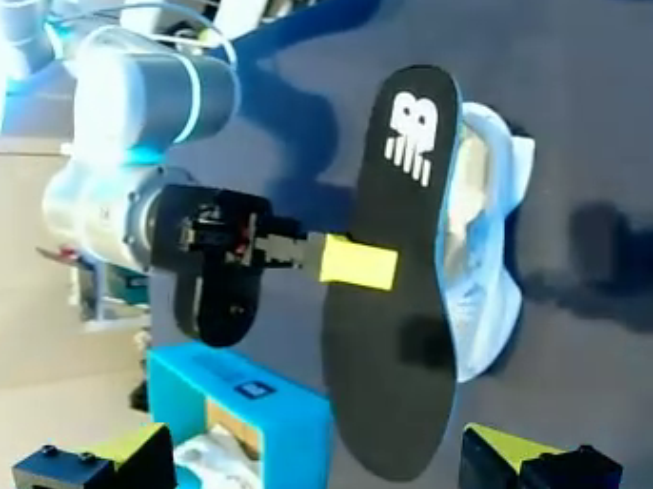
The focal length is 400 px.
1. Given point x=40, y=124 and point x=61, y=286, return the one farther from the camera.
Between point x=40, y=124 and point x=61, y=286, the more distant from the lens is point x=61, y=286.
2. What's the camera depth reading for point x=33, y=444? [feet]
The range from the camera to point x=33, y=444 is 5.7 feet.
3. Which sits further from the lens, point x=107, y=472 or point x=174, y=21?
Ranking point x=174, y=21 and point x=107, y=472 by depth, the farther comes out as point x=174, y=21.
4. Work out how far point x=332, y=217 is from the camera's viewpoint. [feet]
In this image, the depth of point x=332, y=217 is roughly 1.9 feet.
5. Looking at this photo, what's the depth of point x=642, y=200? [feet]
Point x=642, y=200 is at a depth of 1.0 feet.
